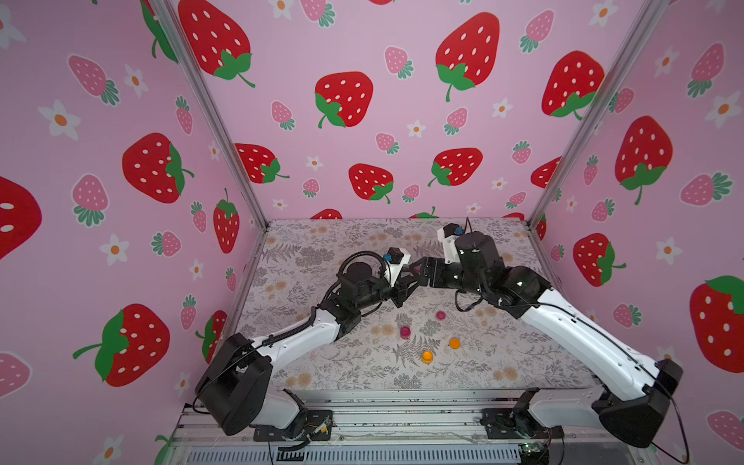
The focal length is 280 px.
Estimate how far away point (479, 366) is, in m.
0.856
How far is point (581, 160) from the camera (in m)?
0.983
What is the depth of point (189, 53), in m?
0.761
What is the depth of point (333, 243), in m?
1.168
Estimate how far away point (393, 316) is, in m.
0.960
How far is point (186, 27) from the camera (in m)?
0.734
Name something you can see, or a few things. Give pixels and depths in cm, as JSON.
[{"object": "orange paint jar", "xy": [428, 356], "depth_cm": 85.8}, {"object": "aluminium base rail frame", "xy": [472, 427], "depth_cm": 75.6}]
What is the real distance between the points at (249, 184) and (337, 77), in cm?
52.6
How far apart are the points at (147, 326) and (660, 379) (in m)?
0.982
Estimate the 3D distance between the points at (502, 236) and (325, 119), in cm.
83.1
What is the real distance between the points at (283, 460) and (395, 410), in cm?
31.2
